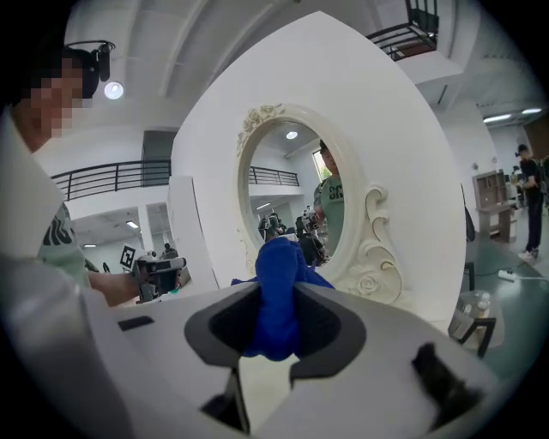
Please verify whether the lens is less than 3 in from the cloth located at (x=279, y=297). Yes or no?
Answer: No.
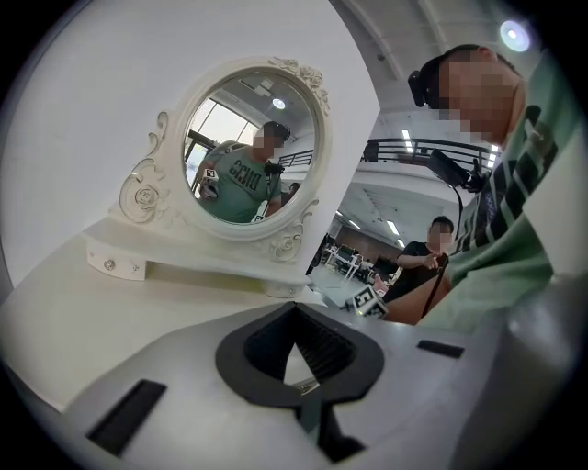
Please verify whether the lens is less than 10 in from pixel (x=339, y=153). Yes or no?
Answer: No.
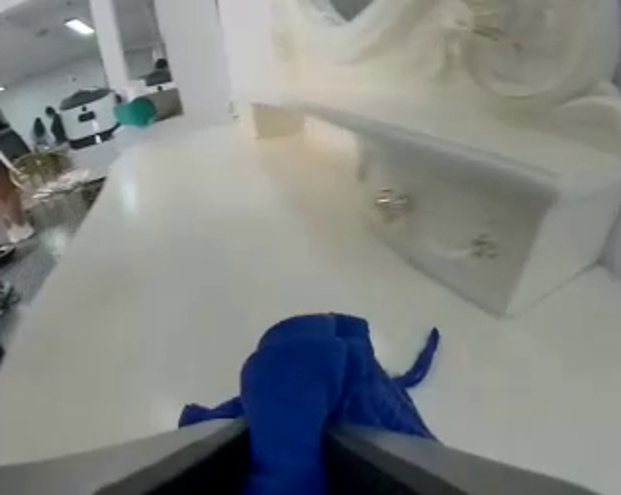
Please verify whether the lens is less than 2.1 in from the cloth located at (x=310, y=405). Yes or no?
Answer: No.
